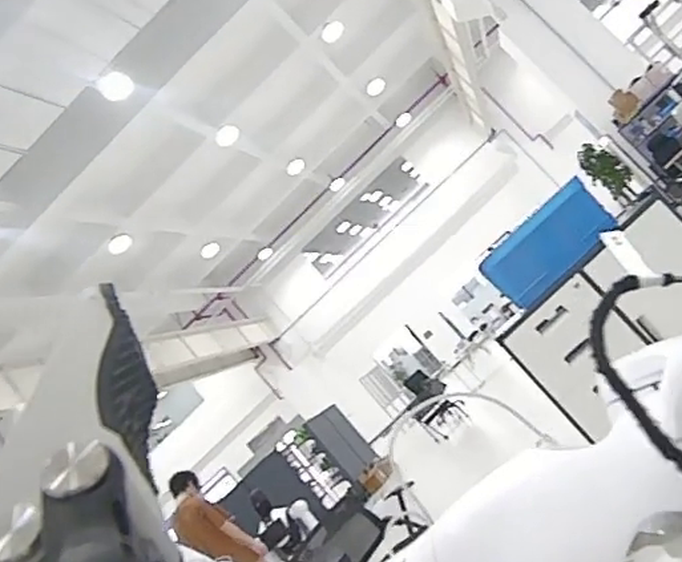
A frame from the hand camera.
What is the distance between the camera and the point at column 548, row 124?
651.3 cm.
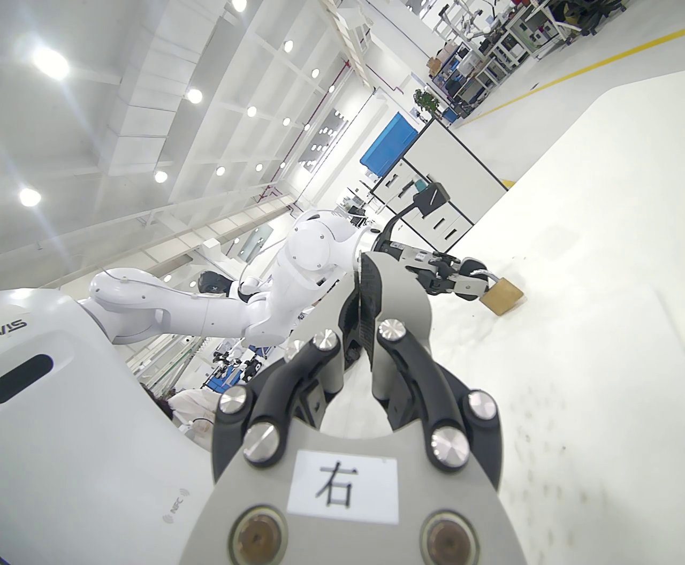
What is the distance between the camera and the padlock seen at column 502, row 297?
32.3 cm.
